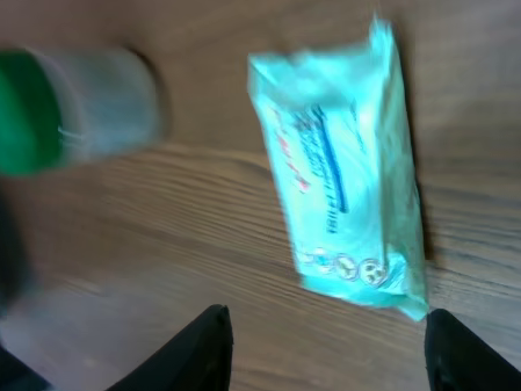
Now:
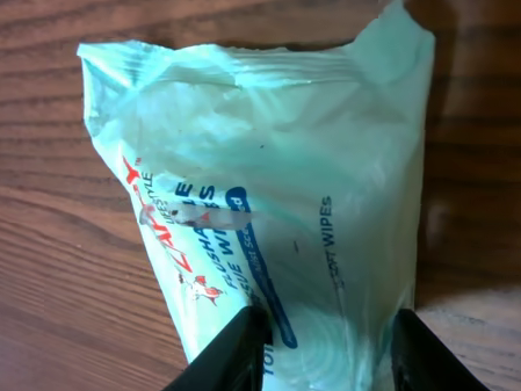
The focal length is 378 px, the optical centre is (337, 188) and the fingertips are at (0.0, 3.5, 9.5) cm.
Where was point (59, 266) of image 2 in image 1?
[233, 201]
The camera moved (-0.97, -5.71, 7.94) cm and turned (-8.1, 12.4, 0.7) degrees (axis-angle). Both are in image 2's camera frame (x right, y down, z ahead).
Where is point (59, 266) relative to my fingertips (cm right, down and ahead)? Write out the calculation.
Same point in image 1: (233, 201)
Lens distortion: small
With the camera's turn undone = (233, 201) rotated by (8.1, -12.4, -0.7) degrees = (137, 148)
Shift in y = 148 - 266 = -118 px
Pixels from centre = 148 - 188 = -40 px
Depth = (focal length * move down - pixels from centre * move ahead) / shift = (378 * (-5.71) - (-40) * 7.94) / (-118) = (-2158.38 - (-317.6)) / (-118) = -1840.78 / (-118) = 15.6 cm
Right of the camera ≈ -11.6 cm
Down from the camera ≈ 3.3 cm
Offset = (right, down, depth) - fingertips = (-11.6, 3.3, 15.6) - (0.0, 3.5, 9.5) = (-11.6, -0.2, 6.1) cm
Between the fingers? no
